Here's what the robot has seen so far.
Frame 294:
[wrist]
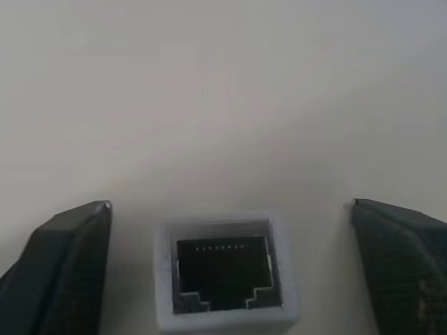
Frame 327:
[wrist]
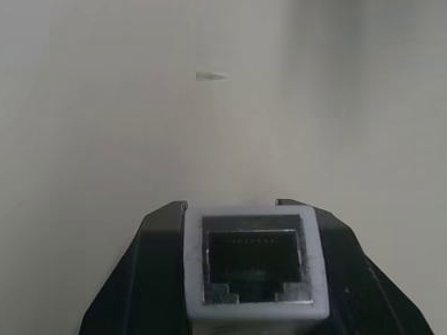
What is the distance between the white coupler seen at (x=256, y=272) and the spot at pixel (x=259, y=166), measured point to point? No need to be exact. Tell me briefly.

About 6 cm, straight-line.

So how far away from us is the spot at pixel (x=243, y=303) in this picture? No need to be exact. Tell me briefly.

Estimated at 7 cm.

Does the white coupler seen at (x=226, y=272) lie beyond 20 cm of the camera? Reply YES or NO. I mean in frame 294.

NO

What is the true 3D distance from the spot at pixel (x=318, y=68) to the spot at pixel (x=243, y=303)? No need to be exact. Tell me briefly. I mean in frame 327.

roughly 10 cm

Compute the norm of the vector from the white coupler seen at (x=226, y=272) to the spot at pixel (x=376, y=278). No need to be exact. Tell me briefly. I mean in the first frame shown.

approx 3 cm

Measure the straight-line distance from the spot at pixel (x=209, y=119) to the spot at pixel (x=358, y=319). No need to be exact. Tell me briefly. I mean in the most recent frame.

approx 8 cm

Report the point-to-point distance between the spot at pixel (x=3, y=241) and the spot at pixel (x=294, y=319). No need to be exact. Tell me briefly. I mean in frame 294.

That's roughly 6 cm.

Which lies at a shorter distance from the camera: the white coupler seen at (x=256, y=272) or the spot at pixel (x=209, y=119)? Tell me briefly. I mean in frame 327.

Pretty sure it's the white coupler seen at (x=256, y=272).

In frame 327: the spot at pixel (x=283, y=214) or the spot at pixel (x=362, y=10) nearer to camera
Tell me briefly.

The spot at pixel (x=283, y=214) is closer.

